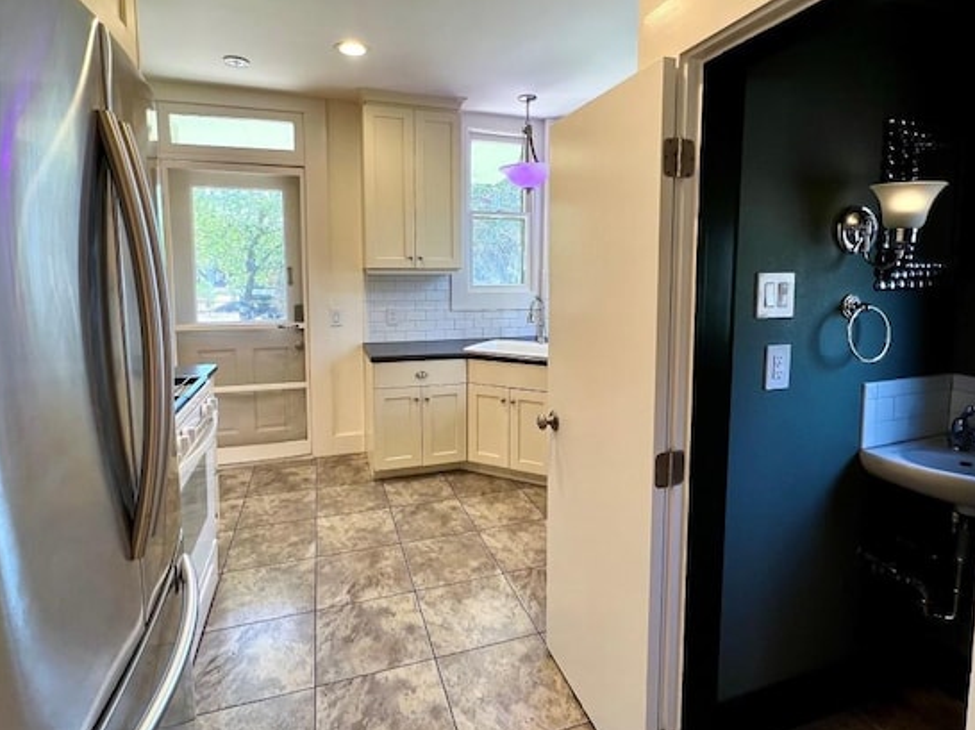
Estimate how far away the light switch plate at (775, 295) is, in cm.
148.4
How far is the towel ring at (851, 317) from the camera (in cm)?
161.7
